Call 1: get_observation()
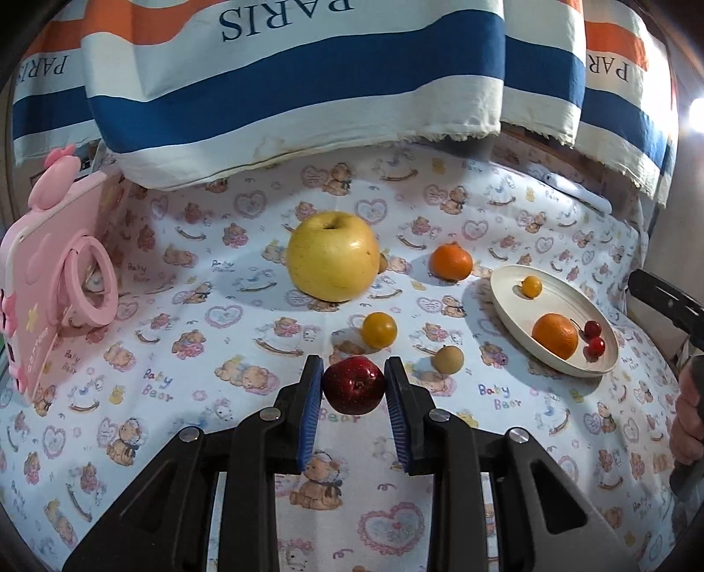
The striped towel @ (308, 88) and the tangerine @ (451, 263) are 23.0 cm apart.
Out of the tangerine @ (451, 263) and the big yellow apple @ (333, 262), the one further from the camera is the tangerine.
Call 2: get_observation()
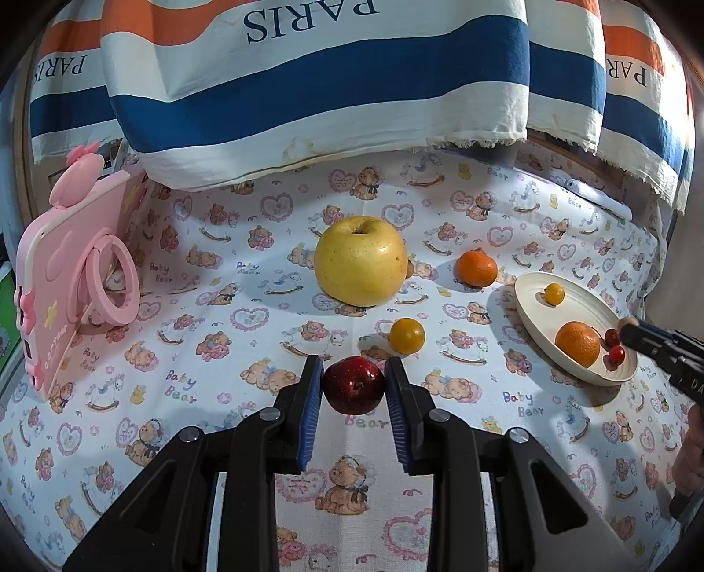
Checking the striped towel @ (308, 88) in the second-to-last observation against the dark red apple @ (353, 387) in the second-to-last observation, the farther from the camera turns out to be the striped towel.
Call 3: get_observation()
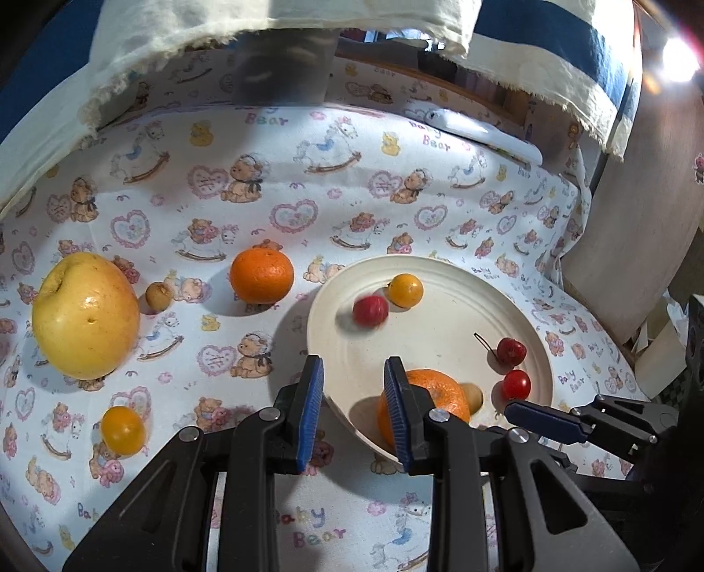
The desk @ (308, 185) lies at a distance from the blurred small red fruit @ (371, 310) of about 10.1 cm.
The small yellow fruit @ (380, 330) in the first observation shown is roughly 2.9 cm across.
